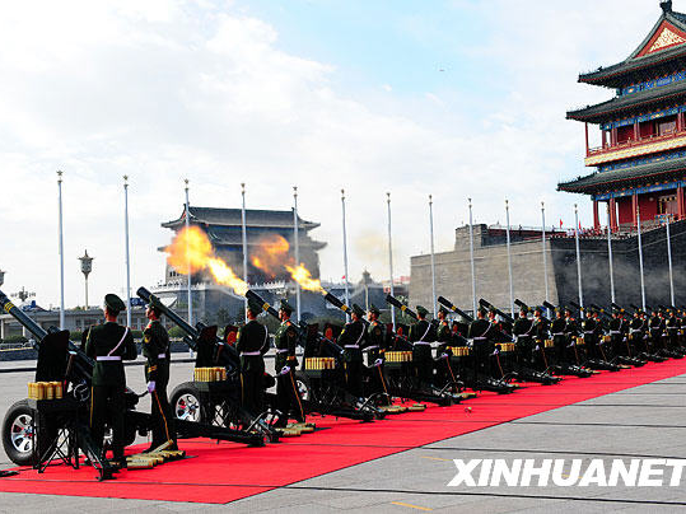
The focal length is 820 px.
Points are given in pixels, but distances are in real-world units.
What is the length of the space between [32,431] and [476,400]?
27.0ft

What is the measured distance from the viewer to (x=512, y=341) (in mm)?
17299

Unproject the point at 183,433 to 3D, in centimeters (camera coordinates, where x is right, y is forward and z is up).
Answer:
(-189, 973, -210)

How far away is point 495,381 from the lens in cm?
1580

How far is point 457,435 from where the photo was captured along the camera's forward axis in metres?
10.3

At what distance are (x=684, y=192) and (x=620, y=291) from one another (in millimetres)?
11792

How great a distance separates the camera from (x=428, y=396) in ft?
45.1

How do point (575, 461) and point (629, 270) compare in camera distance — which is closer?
point (575, 461)

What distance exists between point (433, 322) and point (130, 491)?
807cm

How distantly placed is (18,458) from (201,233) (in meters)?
64.7

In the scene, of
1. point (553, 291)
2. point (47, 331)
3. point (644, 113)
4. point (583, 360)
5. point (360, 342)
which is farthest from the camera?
point (644, 113)

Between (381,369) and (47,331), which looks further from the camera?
(381,369)

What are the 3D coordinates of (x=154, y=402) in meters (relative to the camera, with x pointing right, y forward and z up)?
(-2.15, 9.31, -1.66)

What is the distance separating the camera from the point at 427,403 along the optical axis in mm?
14205

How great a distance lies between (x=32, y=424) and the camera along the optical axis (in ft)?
28.6

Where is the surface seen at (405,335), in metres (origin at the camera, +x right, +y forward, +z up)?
(1.16, 15.24, -1.46)

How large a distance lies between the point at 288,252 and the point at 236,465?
69648mm

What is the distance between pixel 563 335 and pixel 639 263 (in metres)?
31.7

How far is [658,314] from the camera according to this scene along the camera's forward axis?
87.7 ft

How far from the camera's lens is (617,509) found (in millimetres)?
6097

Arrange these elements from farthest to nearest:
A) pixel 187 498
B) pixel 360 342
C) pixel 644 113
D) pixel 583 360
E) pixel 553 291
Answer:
1. pixel 644 113
2. pixel 553 291
3. pixel 583 360
4. pixel 360 342
5. pixel 187 498

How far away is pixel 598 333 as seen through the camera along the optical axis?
20.8 m

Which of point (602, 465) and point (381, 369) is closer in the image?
point (602, 465)
